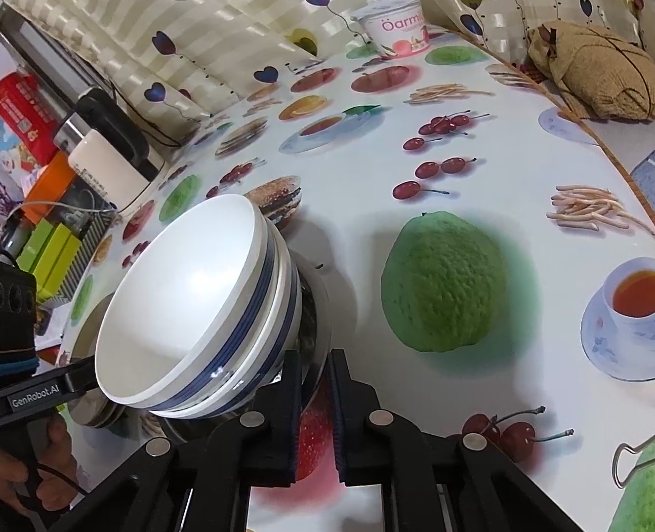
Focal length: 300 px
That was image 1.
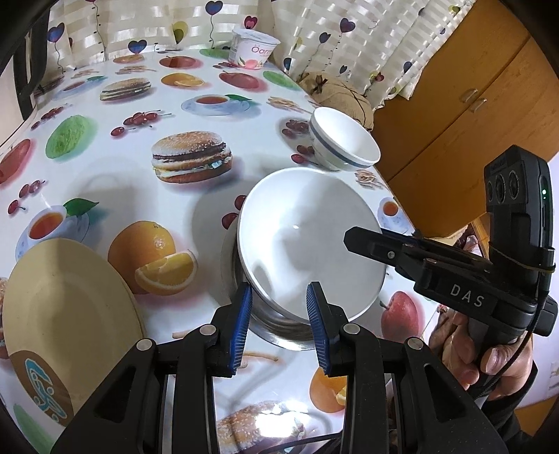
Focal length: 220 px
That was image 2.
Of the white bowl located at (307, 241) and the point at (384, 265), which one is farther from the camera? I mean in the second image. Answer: white bowl located at (307, 241)
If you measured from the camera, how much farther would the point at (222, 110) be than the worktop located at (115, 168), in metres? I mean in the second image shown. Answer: 0.101
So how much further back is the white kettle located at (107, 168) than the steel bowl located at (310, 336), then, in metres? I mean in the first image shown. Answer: 0.283
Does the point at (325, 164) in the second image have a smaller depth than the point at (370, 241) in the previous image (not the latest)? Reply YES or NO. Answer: NO
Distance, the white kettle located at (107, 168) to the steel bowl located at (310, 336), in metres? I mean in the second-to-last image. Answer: 0.520
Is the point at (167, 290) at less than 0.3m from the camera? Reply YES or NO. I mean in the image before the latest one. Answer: YES
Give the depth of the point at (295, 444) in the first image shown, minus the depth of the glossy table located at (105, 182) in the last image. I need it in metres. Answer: -0.094
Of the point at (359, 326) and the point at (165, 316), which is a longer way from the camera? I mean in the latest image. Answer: point at (165, 316)
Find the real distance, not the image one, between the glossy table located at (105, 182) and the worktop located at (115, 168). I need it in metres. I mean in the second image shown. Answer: 0.021
